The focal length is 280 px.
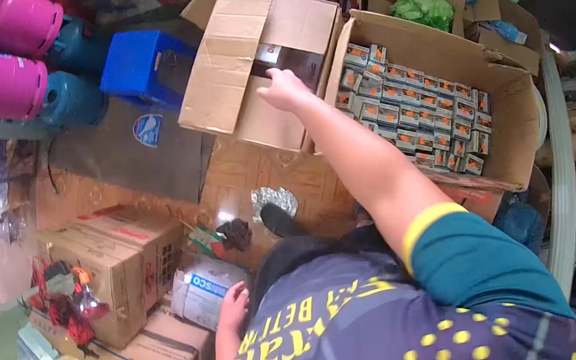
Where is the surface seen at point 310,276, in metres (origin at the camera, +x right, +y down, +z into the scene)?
(0.034, 0.143, 0.400)

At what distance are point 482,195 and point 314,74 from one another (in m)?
0.75

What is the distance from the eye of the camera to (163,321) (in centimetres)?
116.3

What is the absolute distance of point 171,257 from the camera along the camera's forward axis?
4.461 feet

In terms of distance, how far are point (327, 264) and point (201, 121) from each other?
463 millimetres

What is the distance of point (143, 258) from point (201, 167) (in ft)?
1.94

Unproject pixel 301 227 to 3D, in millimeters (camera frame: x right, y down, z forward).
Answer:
(68, 249, 1449)

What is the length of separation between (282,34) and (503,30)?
132.3 cm

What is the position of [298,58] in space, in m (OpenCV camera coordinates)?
(0.033, -0.384, 0.826)

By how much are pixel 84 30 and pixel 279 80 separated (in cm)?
135.6

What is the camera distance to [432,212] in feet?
0.87

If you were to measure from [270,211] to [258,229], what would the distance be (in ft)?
0.40

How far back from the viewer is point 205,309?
115.1 cm

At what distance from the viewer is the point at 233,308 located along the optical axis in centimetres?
62.9

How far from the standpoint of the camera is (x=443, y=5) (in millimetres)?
884

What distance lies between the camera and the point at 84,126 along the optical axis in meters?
1.44

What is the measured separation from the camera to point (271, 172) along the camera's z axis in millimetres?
1462

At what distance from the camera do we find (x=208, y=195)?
1475 mm
